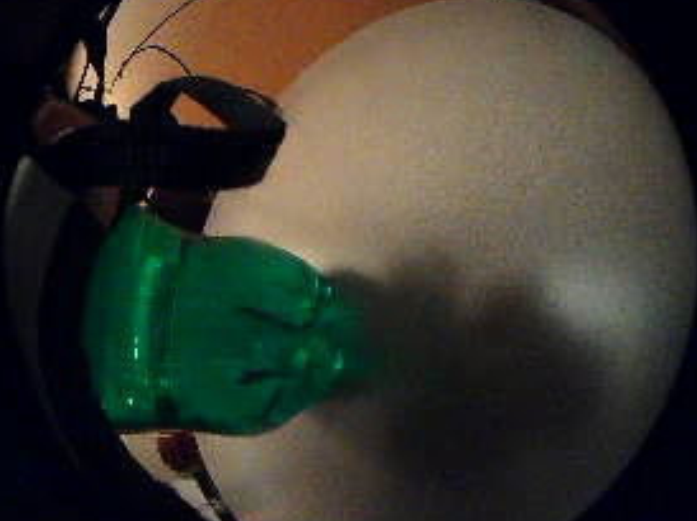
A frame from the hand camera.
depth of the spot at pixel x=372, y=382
~5.3 centimeters.
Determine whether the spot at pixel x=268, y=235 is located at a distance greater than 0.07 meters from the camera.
Yes.
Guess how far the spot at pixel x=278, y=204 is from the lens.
~10.6 centimeters.
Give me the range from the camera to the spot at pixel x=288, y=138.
~12.0 centimeters.
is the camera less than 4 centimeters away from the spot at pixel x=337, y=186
No.
